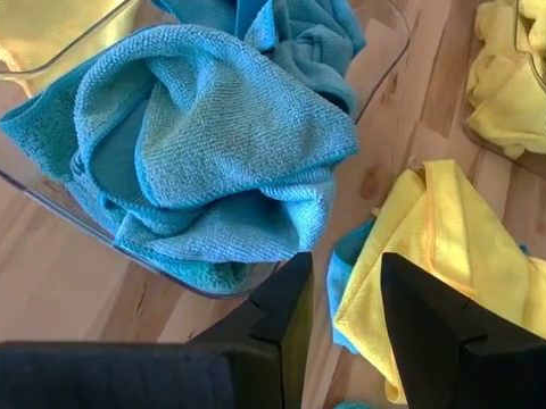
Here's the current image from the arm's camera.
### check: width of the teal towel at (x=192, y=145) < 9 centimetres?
no

